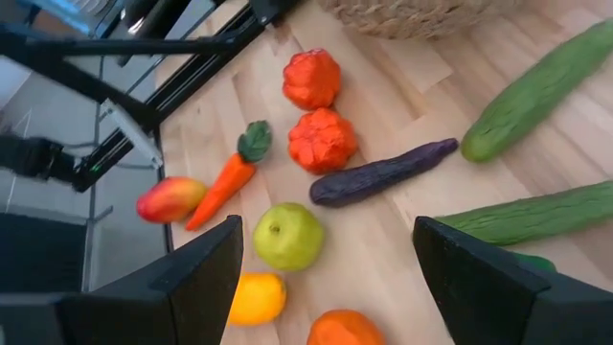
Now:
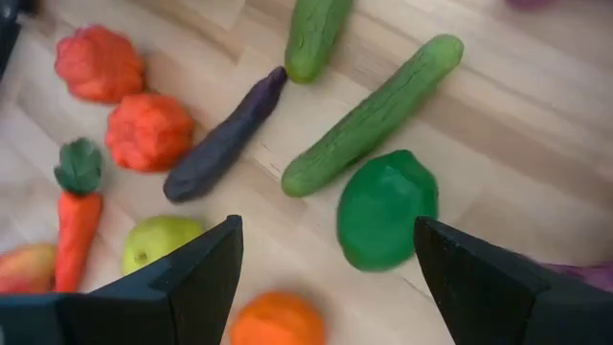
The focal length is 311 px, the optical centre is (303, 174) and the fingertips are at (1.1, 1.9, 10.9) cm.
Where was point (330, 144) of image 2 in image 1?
[475, 221]
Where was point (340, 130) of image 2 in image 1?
[489, 214]
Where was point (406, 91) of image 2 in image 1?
[573, 211]
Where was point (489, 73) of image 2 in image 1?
out of view
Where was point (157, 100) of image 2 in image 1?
[340, 120]
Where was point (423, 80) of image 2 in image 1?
[598, 210]
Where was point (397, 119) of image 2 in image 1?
[553, 230]
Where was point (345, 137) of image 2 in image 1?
[492, 221]
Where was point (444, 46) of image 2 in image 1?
out of view
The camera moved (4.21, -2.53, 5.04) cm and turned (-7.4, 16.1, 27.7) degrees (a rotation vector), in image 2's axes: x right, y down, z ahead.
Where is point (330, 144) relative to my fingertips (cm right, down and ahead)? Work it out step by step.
In image 1: (475, 221)
Lens distortion: small
Corrected for the turn = (475, 221) rotated by (7.4, -16.1, -27.7) degrees = (370, 122)
Disparity in x = 370 - 330 = 40 px
Pixels from centre = 370 - 303 = 67 px
Depth = (focal length * move right - pixels from centre * move ahead) / disparity = (311 * 4.21 - 67 * 5.04) / 40 = (1309.31 - 337.68) / 40 = 971.63 / 40 = 24.3 cm
Right of the camera = (x - centre x) * depth / focal length = (330 - 303) * 24.3 / 311 = 2.1 cm
Down from the camera = (y - centre y) * depth / focal length = (144 - 174) * 24.3 / 311 = -2.3 cm
From the fingertips = (right, down, depth) - fingertips = (2.1, -2.3, 24.3) - (1.1, 1.9, 10.9) = (1.0, -4.2, 13.4) cm
Is that point where the fingertips would close? no
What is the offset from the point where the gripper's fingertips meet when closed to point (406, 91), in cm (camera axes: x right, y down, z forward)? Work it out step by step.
In image 1: (573, 211)
Lens distortion: small, but the shift is too small to rely on once the turn is undone
Depth by eye: about 22.4 cm
Right of the camera = (x - centre x) * depth / focal length = (406 - 303) * 22.4 / 311 = 7.4 cm
Down from the camera = (y - centre y) * depth / focal length = (91 - 174) * 22.4 / 311 = -6.0 cm
From the fingertips = (right, down, depth) - fingertips = (7.4, -6.0, 22.4) - (1.1, 1.9, 10.9) = (6.3, -7.9, 11.5) cm
Is that point where the fingertips would close? no
